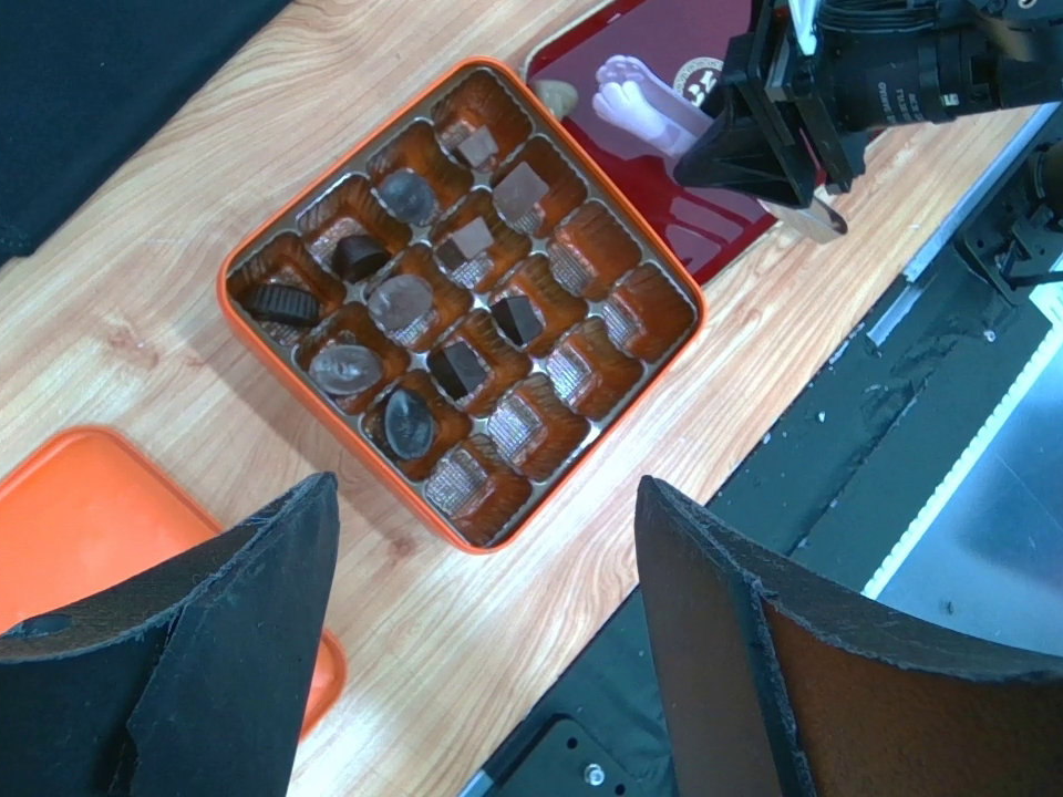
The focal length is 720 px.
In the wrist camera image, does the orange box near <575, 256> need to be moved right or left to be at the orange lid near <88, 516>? left
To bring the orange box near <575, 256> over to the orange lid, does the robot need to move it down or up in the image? down
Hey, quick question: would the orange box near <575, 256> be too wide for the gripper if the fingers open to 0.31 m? No.
